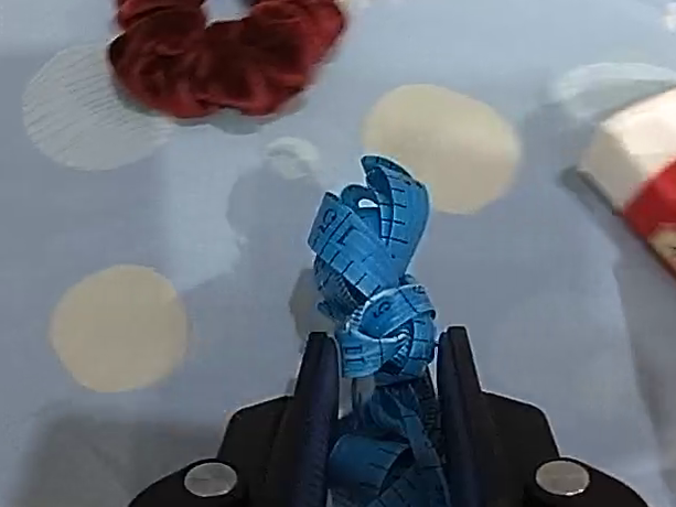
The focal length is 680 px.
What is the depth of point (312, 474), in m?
0.084
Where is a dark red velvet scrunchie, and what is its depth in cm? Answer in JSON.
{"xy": [183, 62], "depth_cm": 17.5}
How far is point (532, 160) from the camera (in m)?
0.209
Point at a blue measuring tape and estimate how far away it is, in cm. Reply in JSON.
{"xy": [385, 465], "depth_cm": 10.9}
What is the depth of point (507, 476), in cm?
8.0
